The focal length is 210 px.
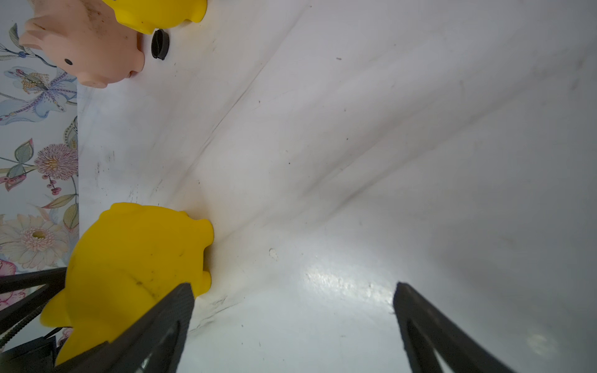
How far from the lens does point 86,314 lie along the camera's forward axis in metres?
0.150

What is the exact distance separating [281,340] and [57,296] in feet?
0.583

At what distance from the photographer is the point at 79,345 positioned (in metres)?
0.143

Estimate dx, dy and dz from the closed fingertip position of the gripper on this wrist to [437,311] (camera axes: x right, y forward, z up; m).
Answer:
(0.051, -0.021, 0.007)

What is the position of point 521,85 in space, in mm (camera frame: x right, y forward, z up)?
(103, 93, 39)

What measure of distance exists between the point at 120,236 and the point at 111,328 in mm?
61

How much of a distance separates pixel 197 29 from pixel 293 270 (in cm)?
25.8

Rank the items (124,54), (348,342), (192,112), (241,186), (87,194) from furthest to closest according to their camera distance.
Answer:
1. (87,194)
2. (124,54)
3. (192,112)
4. (241,186)
5. (348,342)

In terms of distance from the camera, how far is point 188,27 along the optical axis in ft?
0.803

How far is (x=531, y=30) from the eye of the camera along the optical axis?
0.091 meters

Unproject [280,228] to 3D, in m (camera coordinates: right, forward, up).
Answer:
(-0.009, 0.171, -0.038)

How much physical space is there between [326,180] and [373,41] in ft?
0.282

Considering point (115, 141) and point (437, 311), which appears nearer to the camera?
point (437, 311)

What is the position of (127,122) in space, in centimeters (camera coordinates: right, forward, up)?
(-27.4, 35.1, 8.8)

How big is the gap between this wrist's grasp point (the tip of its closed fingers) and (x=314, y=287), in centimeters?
6.6

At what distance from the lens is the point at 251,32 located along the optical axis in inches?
7.37

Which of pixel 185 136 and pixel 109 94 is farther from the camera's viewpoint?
pixel 109 94

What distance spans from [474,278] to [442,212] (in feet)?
0.105

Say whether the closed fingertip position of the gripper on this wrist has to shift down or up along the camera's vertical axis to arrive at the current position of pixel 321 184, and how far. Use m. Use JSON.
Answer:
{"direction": "up", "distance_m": 0.047}

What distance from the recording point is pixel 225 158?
0.208 meters

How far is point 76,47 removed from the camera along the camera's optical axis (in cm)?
24.7

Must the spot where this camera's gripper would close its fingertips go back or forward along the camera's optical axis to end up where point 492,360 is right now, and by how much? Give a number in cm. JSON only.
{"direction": "back", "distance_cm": 3.8}

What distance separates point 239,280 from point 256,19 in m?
0.223

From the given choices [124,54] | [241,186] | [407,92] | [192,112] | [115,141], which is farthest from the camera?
[115,141]

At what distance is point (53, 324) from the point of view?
0.159 metres

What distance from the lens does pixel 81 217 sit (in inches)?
20.99

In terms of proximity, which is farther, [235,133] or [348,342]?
[235,133]
